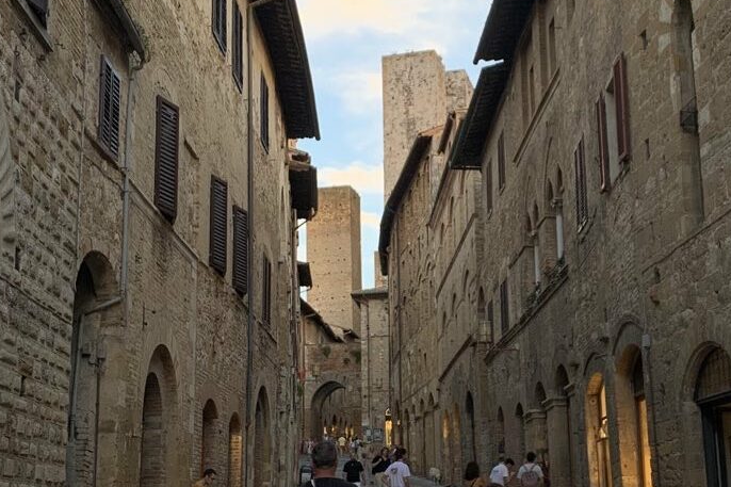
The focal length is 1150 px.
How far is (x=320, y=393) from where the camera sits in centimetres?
6204

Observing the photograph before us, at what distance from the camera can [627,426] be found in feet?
49.3

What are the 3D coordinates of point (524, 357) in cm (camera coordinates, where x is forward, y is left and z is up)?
(2375, -329, -236)

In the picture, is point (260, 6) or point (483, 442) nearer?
point (260, 6)

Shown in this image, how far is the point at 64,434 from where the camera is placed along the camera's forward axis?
1010cm

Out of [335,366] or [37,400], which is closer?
[37,400]

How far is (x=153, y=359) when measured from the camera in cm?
1424

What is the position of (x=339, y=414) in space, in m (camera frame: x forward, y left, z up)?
(68.05, 1.52, -10.00)

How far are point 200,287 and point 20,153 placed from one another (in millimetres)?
7698

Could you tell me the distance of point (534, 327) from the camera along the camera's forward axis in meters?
22.4

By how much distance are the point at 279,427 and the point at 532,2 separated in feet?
39.5

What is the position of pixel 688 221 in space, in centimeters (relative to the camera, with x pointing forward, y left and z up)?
(1236, -351, 24)

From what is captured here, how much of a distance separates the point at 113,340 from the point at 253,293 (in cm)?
958

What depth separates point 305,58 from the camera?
25.1 metres

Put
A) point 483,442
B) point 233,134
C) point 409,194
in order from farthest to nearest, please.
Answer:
point 409,194
point 483,442
point 233,134

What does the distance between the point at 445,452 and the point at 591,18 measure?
24.1 m

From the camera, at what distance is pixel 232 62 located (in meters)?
20.0

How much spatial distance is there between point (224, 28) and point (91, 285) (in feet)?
26.1

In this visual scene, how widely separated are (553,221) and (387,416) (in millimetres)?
38428

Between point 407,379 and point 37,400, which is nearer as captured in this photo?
point 37,400

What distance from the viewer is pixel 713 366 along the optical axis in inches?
474

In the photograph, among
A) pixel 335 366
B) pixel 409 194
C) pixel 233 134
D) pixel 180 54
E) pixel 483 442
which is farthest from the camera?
pixel 335 366

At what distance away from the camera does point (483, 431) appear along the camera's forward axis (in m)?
29.6
